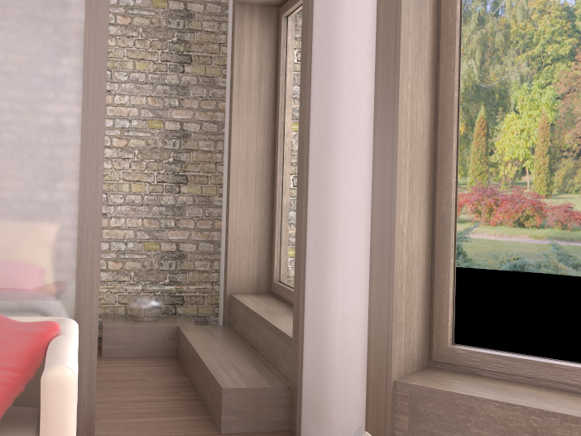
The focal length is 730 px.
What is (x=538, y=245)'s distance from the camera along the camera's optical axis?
327 cm

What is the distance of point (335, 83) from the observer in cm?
347

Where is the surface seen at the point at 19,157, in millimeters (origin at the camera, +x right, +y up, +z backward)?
(-1138, 253, -3009)

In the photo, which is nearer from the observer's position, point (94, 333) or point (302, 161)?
point (94, 333)

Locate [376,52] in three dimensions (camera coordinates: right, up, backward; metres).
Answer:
(0.38, 0.73, -3.24)

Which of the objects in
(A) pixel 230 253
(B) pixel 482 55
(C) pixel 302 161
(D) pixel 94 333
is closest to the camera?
(D) pixel 94 333

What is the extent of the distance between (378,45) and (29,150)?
5.18 feet

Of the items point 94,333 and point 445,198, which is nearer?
point 94,333

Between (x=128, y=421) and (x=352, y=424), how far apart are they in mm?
1348

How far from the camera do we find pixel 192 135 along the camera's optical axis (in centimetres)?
603

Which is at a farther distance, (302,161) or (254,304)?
(254,304)

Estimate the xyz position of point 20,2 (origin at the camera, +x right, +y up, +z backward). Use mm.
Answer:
(-1136, 908, -2980)

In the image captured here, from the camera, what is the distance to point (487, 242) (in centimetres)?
339

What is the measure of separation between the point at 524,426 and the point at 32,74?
244cm

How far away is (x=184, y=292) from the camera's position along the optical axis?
19.9 feet

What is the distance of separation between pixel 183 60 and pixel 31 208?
10.6 feet

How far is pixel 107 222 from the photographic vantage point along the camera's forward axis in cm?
587

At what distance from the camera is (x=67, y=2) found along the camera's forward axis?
9.96 feet

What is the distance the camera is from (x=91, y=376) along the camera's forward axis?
312 cm

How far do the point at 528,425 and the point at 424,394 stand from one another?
16.7 inches

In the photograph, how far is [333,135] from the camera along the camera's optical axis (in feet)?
11.5

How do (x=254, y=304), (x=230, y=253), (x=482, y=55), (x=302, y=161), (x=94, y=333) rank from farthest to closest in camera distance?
(x=230, y=253) → (x=254, y=304) → (x=302, y=161) → (x=482, y=55) → (x=94, y=333)

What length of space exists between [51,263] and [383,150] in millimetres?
1508
